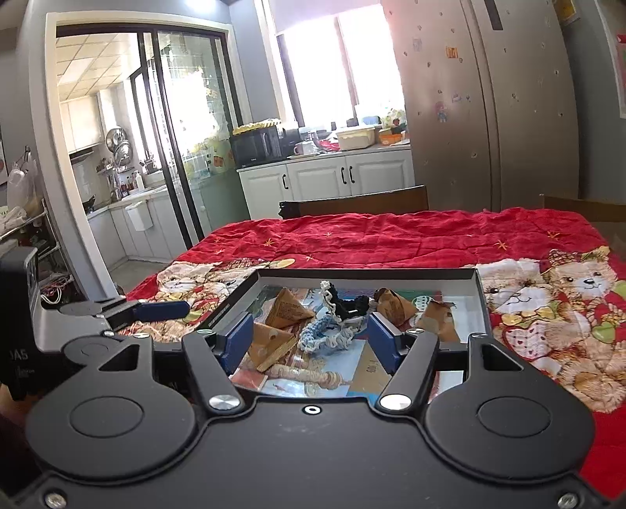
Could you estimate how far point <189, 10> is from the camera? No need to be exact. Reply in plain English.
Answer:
Point <189, 10> has a depth from the camera of 158 centimeters.
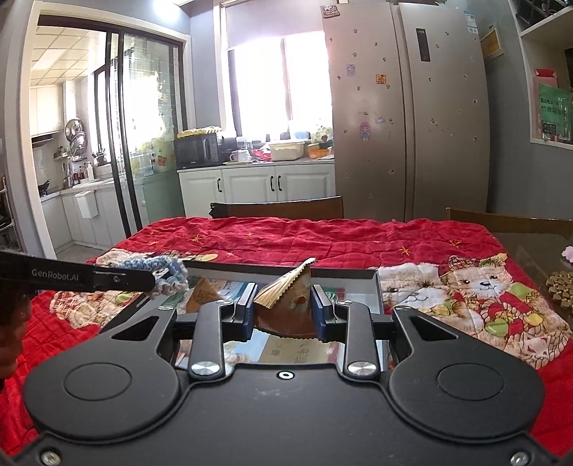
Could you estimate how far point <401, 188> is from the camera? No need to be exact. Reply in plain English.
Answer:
Point <401, 188> has a depth from the camera of 133 centimeters.
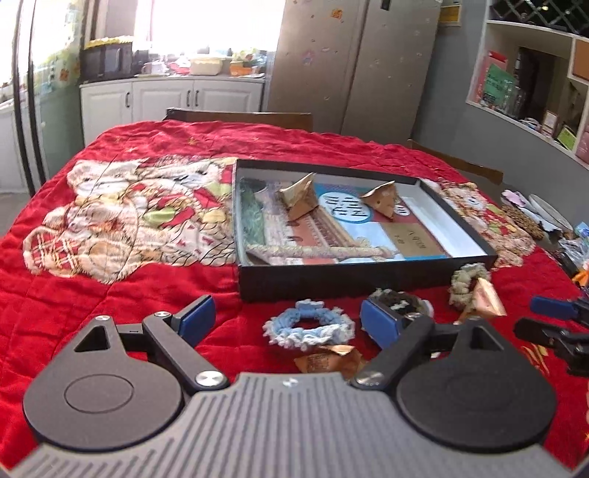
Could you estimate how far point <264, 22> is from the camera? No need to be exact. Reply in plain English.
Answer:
Point <264, 22> has a depth from the camera of 164 centimeters.
